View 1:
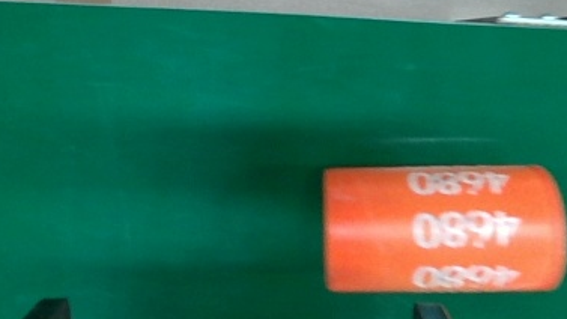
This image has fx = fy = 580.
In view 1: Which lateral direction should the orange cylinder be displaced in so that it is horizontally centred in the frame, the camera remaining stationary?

Left

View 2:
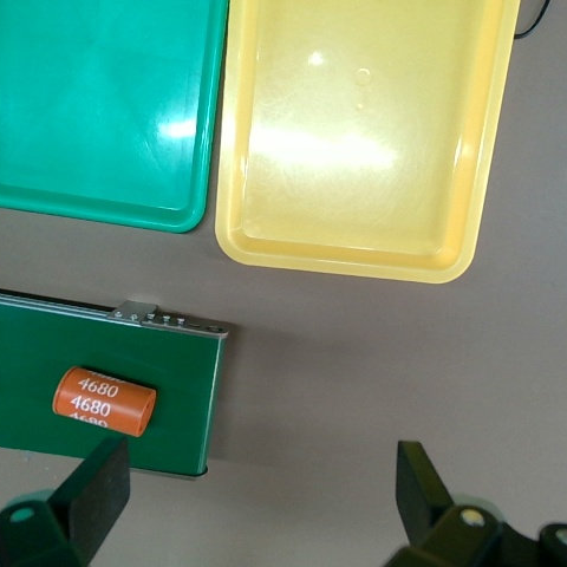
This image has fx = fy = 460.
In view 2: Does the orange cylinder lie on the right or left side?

Left

